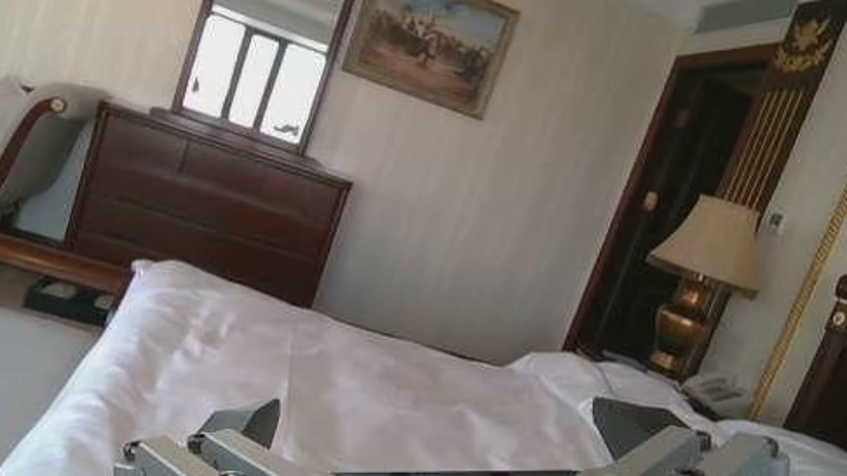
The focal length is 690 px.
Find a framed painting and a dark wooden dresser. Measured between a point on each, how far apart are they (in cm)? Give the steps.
Framed painting: pixel (427, 35), depth ≈ 361.3 cm
Dark wooden dresser: pixel (197, 201), depth ≈ 312.6 cm
Gap across the image ≈ 140.2 cm
Depth gap = 361.3 − 312.6 = 48.7 cm
Straight-line distance = √(gap across the image² + depth gap²) = √(140.2² + 48.7²) = 148.4 cm
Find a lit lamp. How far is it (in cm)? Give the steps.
Pixel: (706, 255)
Edges: (655, 327), (755, 214)
Apparent size = √((755 − 655)² + (327 − 214)²) = 151 px
Real size ≈ 57.8 cm
Distance = focal length × real size ÷ apparent size = 690 × 57.8 ÷ 151 = 264.1 cm
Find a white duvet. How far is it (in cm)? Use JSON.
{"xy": [277, 386], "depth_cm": 119.5}
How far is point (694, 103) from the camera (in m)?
3.747
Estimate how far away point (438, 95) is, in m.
3.686
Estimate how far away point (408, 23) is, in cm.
358.3
